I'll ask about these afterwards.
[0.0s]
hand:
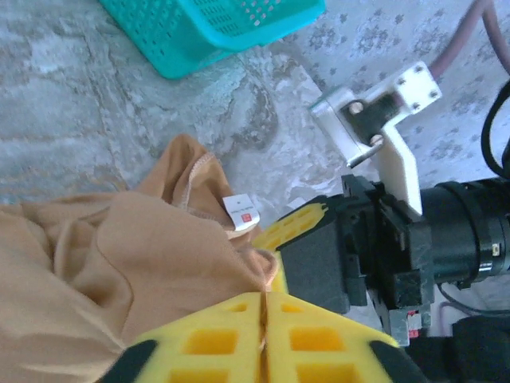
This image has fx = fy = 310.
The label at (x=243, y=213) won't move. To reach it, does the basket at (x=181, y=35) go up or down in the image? down
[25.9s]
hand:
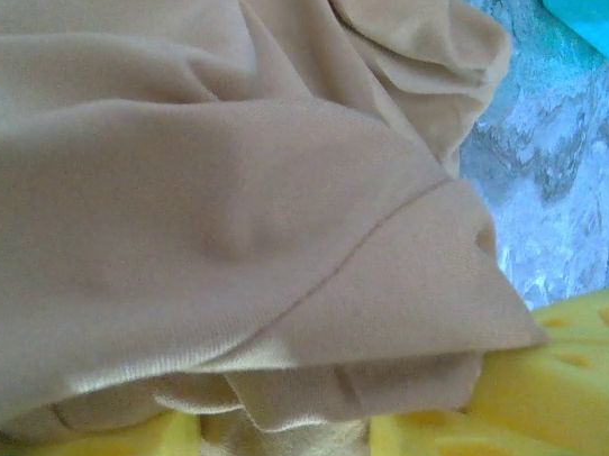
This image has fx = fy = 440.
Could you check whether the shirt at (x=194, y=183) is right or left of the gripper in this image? left
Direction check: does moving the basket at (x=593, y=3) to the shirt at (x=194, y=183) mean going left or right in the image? left
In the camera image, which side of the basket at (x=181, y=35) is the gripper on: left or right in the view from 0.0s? right
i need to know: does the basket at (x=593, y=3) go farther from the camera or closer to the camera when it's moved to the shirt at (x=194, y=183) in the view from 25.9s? closer
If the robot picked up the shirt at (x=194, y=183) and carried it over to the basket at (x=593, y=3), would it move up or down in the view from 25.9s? up
